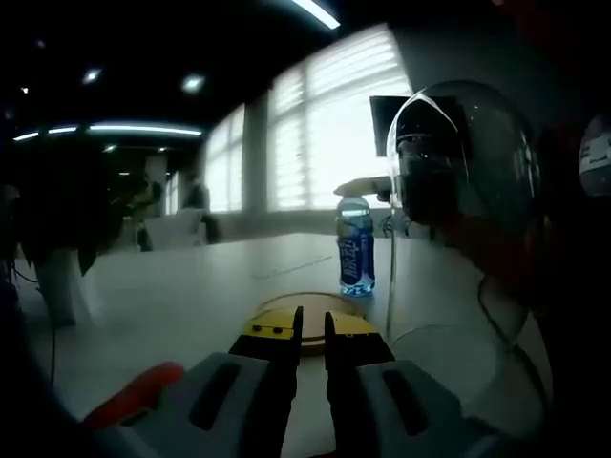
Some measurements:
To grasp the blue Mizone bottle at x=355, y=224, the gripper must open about 0.064 m.
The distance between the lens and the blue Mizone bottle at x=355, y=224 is 0.350 m.
